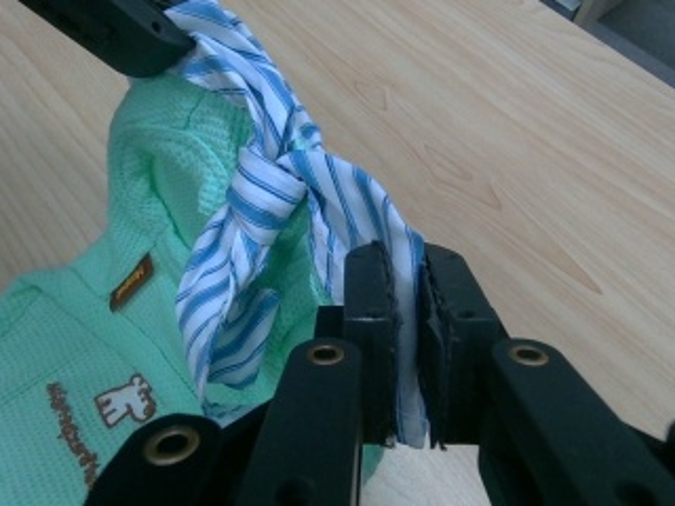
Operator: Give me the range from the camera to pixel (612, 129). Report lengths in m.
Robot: Around 0.297 m.
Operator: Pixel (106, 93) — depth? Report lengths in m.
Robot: Depth: 0.294 m.
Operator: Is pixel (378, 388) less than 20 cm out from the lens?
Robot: yes
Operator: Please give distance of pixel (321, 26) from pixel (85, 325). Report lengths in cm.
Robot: It's about 25.3 cm.
